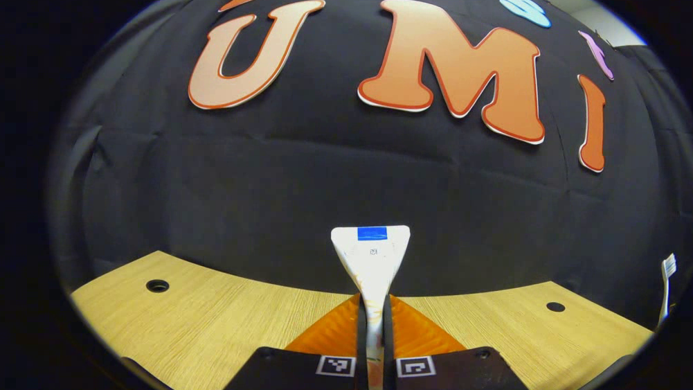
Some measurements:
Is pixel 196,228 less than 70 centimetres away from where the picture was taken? Yes.
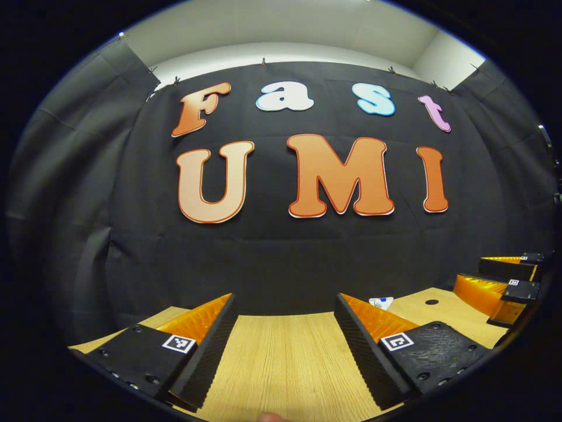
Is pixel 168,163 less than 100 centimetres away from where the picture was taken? Yes.
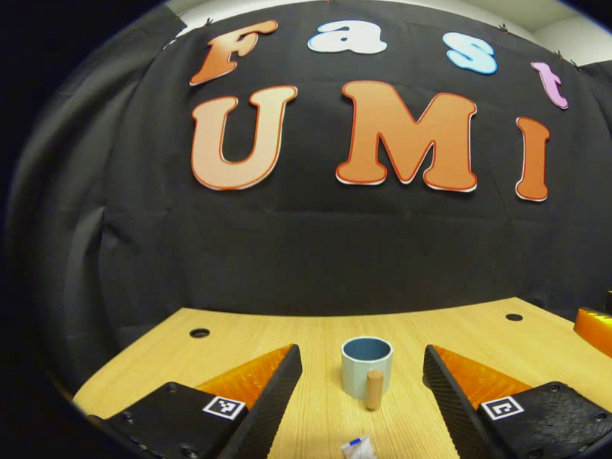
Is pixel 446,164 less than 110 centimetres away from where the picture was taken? Yes.
